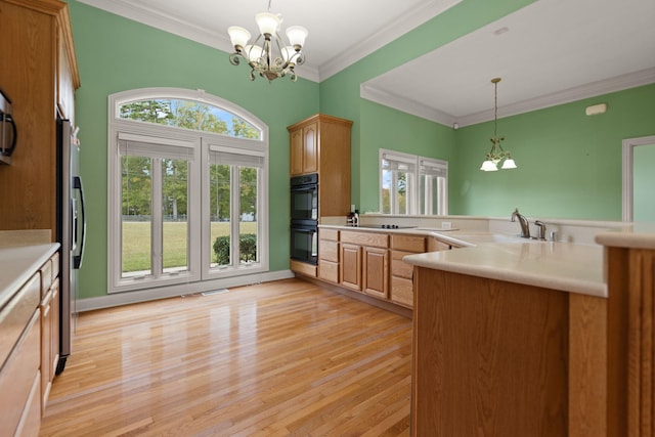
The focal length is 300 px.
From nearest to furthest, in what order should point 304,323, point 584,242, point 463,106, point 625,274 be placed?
point 625,274 → point 584,242 → point 304,323 → point 463,106

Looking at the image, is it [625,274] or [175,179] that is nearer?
[625,274]

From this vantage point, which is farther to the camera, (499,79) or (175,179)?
(499,79)

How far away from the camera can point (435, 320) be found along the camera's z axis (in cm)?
116

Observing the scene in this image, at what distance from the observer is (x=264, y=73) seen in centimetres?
277

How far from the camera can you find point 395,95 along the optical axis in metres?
5.15

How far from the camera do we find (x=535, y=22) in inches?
123

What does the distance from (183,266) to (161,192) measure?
3.29 ft

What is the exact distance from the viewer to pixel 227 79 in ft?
14.0

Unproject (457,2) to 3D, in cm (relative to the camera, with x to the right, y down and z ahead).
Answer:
(142, -236, 327)

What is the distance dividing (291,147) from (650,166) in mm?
5288

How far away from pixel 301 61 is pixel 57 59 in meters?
1.69

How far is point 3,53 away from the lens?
6.00 ft

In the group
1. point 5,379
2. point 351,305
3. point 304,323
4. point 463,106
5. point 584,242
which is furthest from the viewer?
point 463,106

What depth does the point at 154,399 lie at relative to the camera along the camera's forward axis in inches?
69.5

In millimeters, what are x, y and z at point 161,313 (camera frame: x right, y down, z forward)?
(-1782, 1020, 3209)

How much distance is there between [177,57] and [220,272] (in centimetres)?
290

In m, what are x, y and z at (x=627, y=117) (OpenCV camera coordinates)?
(4.46, -1.50, 4.45)

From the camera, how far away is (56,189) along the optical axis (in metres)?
1.97

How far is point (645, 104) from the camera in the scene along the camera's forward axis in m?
4.32

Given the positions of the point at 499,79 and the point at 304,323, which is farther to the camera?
the point at 499,79

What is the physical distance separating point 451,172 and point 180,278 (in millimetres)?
5634

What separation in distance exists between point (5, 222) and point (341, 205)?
11.5 ft
